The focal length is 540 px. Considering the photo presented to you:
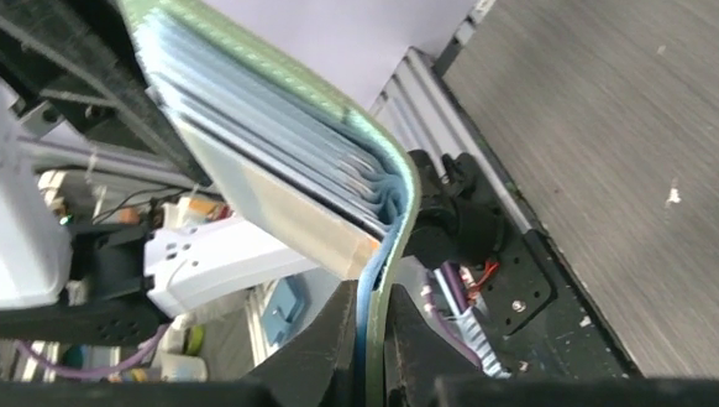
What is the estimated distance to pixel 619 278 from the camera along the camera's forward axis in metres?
0.408

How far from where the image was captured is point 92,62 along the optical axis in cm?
16.2

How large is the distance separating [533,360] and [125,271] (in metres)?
0.352

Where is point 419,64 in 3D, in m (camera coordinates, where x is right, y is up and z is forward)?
(0.079, 0.179, 0.701)

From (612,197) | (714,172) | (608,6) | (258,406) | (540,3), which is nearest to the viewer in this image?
(258,406)

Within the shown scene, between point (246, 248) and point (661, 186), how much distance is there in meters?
0.326

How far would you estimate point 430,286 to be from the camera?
590 millimetres

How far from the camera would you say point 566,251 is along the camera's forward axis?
0.455m

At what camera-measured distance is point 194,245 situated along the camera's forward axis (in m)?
0.445

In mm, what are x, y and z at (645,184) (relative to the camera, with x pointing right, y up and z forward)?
(222, 14, 406)

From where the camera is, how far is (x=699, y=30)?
39.4cm

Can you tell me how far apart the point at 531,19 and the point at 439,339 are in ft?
1.719

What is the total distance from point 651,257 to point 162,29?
38.9 centimetres

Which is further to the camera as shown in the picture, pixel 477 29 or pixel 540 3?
pixel 477 29

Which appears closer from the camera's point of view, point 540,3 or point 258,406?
point 258,406

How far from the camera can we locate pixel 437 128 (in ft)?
2.102

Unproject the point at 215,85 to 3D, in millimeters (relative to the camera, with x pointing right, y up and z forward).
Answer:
(-29, 23, 109)

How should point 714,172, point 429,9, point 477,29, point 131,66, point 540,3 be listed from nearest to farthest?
point 131,66, point 714,172, point 540,3, point 477,29, point 429,9

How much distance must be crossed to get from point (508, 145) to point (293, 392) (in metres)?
0.500

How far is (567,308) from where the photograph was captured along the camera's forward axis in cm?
43.9

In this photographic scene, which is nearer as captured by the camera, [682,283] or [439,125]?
[682,283]

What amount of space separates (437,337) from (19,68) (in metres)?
0.176

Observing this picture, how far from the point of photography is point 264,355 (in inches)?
36.19
